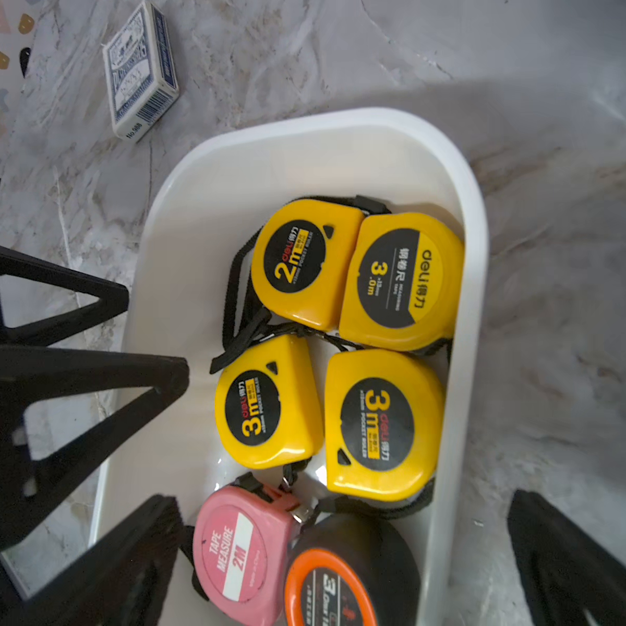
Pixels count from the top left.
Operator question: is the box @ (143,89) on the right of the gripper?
No.

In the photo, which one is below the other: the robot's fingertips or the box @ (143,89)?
The robot's fingertips.

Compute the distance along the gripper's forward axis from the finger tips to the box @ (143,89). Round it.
Approx. 26 cm.

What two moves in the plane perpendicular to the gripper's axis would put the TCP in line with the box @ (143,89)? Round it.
Left: 16 cm; up: 11 cm.

